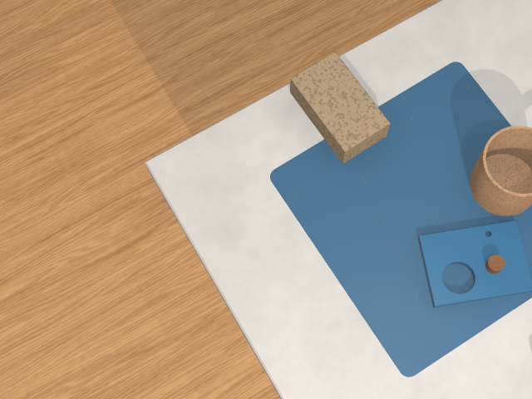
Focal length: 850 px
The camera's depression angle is 72 deg.
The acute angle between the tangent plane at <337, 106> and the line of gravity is 90 deg.
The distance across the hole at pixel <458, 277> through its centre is 1.3 inches.
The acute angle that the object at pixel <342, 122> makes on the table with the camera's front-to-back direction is 29 deg.
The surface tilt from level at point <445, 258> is 0 deg.
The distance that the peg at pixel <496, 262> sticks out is 0.5 inches.
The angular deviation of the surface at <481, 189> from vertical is 1 deg.
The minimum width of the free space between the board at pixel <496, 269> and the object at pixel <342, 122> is 4.4 inches.
